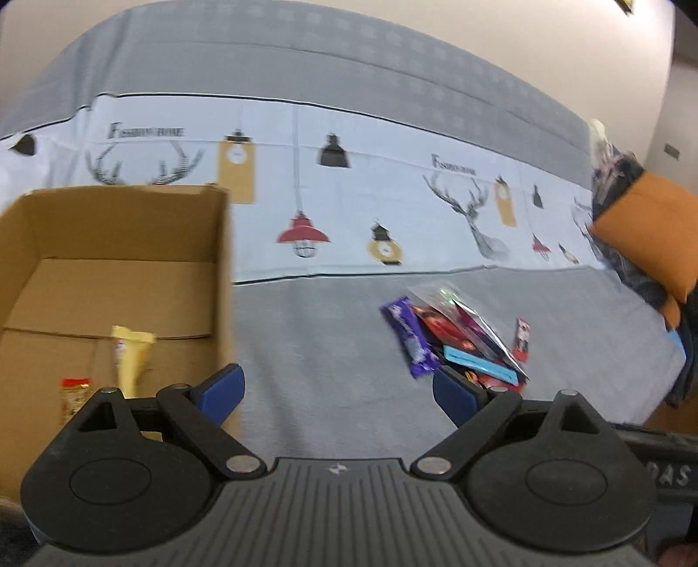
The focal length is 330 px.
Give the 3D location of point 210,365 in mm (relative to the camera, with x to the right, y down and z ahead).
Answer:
(-121, 66, 278)

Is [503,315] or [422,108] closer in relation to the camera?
[503,315]

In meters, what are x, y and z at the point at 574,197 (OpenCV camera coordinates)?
(0.761, -0.317, 0.837)

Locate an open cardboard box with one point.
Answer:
(223, 271)

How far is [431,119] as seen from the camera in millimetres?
615

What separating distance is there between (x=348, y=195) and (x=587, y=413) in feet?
1.645

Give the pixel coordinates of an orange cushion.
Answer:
(646,231)

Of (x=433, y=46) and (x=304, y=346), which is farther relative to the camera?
(x=433, y=46)

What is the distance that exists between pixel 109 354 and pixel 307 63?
56.9 centimetres

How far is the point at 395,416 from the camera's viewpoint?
308mm

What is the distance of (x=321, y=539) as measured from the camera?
0.040 metres

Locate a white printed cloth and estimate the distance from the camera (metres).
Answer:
(349, 196), 0.526 metres

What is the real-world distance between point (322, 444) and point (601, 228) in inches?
43.12

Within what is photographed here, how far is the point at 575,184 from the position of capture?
84.0cm

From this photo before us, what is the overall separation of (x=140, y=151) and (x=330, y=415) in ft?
1.482

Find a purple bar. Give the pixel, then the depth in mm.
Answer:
(408, 336), 386 mm

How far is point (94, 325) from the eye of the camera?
26.3 centimetres

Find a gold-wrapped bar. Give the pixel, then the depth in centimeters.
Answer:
[131, 358], 23.1 centimeters

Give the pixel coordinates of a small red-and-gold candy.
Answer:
(74, 393)

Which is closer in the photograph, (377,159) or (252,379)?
(252,379)

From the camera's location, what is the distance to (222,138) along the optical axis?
1.457 ft

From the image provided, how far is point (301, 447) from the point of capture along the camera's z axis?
0.263 metres

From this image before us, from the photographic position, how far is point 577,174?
83.8 centimetres
